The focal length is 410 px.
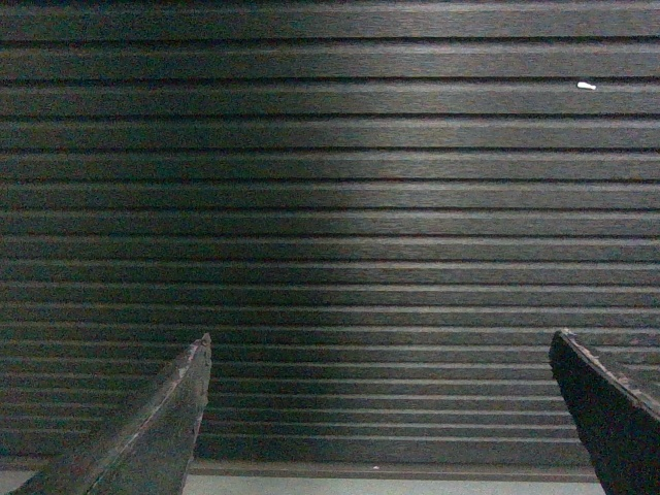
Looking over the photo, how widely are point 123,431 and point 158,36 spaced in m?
0.254

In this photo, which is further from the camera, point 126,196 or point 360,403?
point 360,403

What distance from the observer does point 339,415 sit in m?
0.415

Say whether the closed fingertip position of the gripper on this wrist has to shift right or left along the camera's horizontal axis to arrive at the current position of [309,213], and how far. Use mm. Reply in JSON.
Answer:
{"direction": "left", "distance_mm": 29}

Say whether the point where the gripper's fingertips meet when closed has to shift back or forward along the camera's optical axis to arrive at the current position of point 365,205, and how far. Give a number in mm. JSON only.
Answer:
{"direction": "forward", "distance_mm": 200}

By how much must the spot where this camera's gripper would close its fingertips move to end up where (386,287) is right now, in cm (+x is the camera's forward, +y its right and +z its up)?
(23.6, 3.1, -0.3)

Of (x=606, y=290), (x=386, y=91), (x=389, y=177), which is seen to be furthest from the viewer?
(x=606, y=290)

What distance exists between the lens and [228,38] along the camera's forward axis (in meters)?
0.250

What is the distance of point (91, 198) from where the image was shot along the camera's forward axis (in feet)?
0.987

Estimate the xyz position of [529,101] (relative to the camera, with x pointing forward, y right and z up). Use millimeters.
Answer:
(265, 124, 100)

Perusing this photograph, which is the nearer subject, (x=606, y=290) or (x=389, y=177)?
(x=389, y=177)

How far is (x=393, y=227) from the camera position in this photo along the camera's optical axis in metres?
0.309

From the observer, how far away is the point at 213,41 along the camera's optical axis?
253 millimetres

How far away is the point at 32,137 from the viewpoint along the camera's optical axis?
28.2 centimetres

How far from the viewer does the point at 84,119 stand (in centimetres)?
27.8

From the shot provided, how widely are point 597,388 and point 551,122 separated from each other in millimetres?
242

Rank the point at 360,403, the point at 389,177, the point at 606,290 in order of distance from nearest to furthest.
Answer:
the point at 389,177 → the point at 606,290 → the point at 360,403

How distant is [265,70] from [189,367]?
22.1 centimetres

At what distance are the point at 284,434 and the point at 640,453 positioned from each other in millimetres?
409

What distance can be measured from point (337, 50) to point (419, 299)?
0.654ft

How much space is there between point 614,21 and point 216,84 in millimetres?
245

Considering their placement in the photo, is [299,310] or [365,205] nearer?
[365,205]

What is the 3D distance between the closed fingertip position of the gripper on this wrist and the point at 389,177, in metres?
0.207

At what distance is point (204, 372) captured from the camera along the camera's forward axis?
3.77 inches

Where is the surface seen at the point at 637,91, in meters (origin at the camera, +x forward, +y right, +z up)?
(0.261, 0.191, 0.105)

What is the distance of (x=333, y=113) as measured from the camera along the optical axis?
270 mm

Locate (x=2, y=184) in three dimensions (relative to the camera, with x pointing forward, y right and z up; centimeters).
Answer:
(31.6, -25.7, 5.5)
